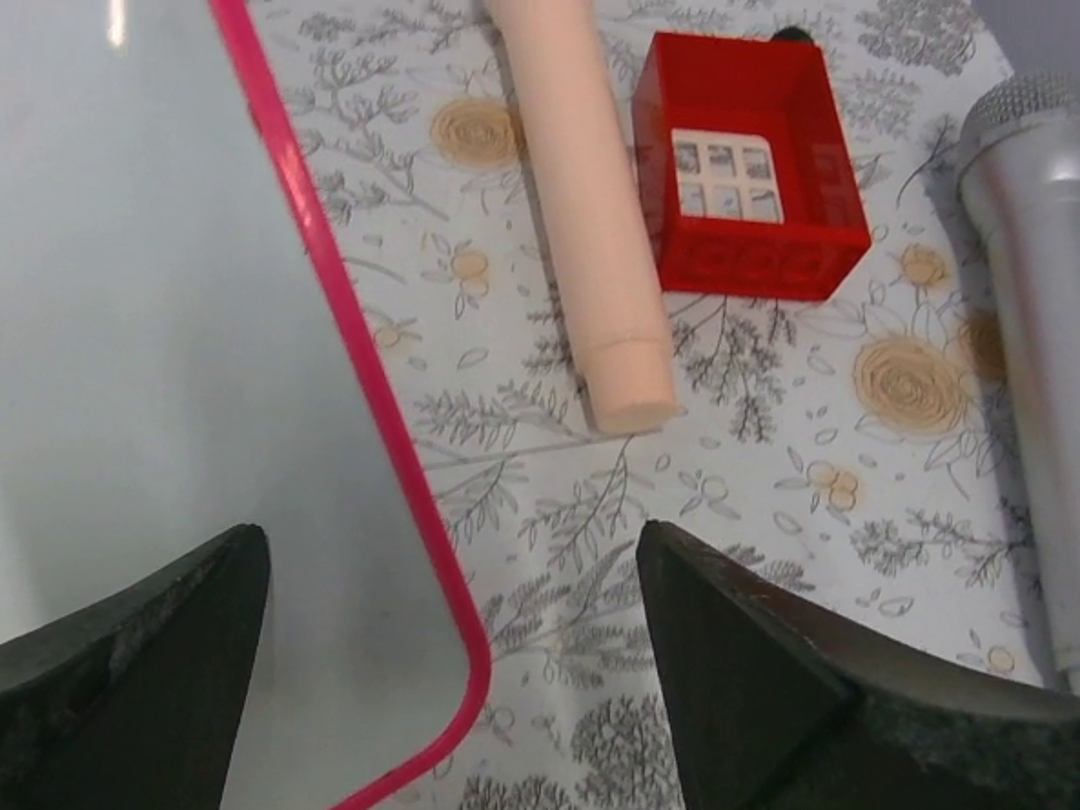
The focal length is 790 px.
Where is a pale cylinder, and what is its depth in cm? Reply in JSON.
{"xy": [583, 173], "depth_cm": 26.5}
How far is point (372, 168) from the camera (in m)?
0.30
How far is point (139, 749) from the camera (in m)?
0.09
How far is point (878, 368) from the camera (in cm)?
27.0
